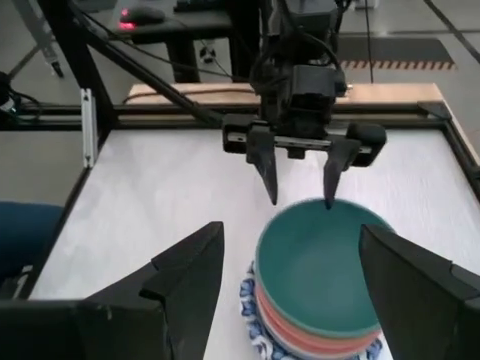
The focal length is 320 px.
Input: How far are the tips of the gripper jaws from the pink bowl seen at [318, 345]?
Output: 23.8 centimetres
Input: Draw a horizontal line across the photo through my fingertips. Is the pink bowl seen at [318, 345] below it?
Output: yes
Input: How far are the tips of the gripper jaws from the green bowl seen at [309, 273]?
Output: 26.7 centimetres
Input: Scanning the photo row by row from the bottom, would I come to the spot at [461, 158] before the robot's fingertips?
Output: no
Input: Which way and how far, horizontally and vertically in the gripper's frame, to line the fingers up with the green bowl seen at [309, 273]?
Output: 4.5 centimetres right / 16.5 centimetres down
